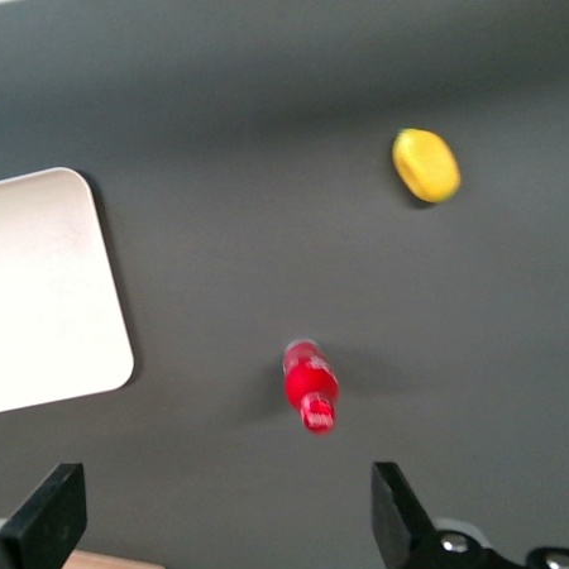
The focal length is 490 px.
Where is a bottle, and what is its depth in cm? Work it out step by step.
Position in the image: (311, 385)
Edges: (287, 398), (332, 376)
Span in pixels = √((332 − 287)² + (398 − 376)²) = 50 px
Actual span ≈ 4.7 cm
Depth = focal length × actual span ÷ span in pixels = 490 × 4.7 ÷ 50 = 46.1 cm
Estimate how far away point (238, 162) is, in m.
0.55
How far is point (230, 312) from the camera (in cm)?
57.5
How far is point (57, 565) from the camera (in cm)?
12.2
